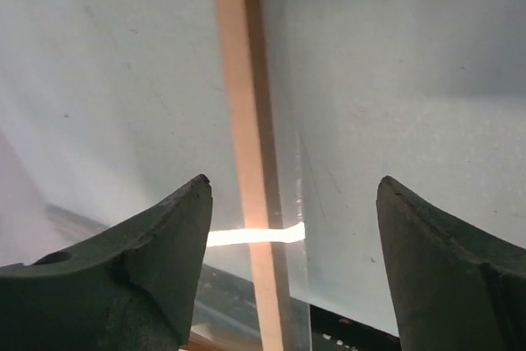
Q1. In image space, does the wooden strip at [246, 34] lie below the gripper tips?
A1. Nope

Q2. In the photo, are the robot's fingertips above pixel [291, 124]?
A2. Nope

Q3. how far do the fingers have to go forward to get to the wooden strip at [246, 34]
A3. 6.0 cm

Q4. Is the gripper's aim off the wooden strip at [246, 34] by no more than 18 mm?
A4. Nope

